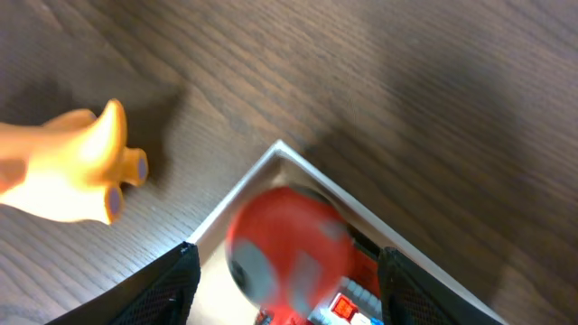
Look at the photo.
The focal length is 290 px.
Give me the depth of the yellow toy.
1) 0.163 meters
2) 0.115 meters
1
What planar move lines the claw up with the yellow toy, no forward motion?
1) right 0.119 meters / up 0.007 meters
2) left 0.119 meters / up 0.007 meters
2
